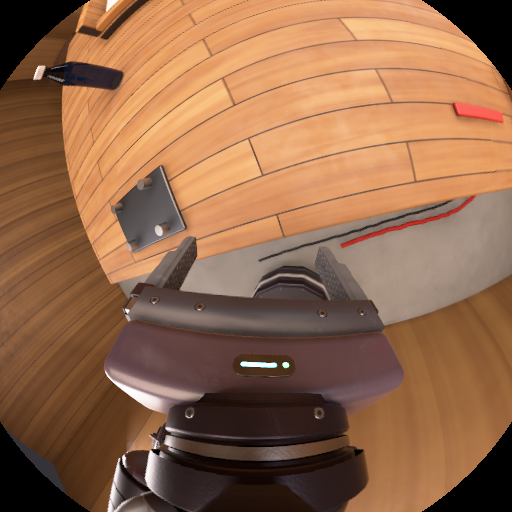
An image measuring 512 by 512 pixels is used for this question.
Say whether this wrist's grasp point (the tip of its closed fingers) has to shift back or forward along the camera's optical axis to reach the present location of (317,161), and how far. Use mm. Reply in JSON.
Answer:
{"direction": "forward", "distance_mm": 51}

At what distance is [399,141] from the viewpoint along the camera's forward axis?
0.536ft

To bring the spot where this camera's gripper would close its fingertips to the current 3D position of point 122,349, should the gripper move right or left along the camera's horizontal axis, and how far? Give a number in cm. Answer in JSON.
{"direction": "left", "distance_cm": 4.6}

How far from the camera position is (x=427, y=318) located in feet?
3.16

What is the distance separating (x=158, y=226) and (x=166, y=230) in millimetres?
17

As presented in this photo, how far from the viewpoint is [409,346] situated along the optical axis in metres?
0.88

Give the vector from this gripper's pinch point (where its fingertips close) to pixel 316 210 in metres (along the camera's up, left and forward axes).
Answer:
(0.059, -0.084, 0.080)

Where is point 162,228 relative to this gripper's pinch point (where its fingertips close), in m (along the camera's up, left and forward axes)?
(0.044, 0.165, 0.127)

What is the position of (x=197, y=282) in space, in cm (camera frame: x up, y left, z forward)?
(-21.9, 48.4, 145.9)

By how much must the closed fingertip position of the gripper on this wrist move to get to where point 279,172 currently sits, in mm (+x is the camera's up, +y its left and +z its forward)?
(111, -31, 71)

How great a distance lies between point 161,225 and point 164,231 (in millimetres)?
12

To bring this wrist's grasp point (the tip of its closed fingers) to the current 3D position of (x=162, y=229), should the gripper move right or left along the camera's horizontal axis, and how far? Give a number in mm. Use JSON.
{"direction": "left", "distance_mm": 165}

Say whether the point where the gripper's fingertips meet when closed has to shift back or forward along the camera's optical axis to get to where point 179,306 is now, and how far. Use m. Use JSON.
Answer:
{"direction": "back", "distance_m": 0.096}

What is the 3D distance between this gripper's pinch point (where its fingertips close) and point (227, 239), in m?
0.15

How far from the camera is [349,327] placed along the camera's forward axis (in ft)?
0.21

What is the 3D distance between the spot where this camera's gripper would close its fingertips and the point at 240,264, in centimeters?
110.8

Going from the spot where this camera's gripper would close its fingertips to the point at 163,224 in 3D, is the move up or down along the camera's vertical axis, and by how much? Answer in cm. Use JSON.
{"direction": "up", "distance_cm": 5.2}

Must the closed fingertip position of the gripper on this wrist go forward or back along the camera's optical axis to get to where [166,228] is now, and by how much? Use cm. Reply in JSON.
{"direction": "forward", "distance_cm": 13.6}

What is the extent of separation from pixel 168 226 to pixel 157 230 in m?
0.02

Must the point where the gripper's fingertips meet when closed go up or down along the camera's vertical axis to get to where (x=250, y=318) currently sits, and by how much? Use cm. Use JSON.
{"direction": "down", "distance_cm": 2.8}
